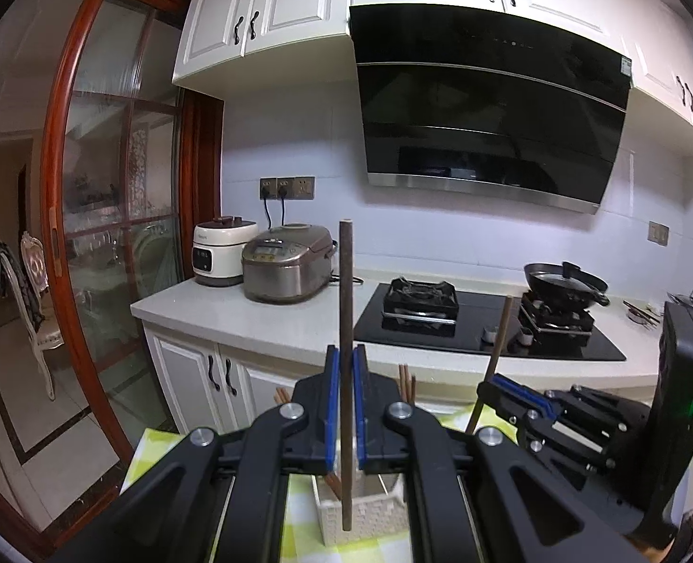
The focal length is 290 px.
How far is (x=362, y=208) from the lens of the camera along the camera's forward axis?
112.6 cm

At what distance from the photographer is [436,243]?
3.559 feet

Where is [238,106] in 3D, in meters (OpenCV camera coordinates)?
(-0.510, -0.826, 1.127)

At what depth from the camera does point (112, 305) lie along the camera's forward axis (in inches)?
34.04

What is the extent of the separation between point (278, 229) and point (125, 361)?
34.14 inches

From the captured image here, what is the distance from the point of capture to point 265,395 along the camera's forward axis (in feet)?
2.499

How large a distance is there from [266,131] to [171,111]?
18.98 inches

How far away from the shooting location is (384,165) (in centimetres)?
93.4

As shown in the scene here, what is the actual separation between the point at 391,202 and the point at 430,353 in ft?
2.162

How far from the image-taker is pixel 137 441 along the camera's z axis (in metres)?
0.936

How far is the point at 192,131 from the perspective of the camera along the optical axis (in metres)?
1.101

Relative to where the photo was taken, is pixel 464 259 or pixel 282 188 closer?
pixel 464 259

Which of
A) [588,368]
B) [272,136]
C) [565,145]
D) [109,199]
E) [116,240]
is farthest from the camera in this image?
[272,136]

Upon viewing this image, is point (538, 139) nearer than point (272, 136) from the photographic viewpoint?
Yes

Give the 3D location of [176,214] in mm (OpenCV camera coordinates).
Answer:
(-797, -315, 1176)

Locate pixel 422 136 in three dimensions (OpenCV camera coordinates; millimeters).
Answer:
(240, -460, 818)

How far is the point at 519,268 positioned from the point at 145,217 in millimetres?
1561

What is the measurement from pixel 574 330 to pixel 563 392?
746 mm

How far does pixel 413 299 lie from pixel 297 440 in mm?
758

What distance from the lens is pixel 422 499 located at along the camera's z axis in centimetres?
4.7

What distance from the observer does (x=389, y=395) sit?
8.9 cm

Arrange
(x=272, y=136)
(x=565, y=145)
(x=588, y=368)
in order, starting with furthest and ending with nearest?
(x=272, y=136), (x=565, y=145), (x=588, y=368)

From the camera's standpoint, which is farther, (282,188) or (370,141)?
(282,188)
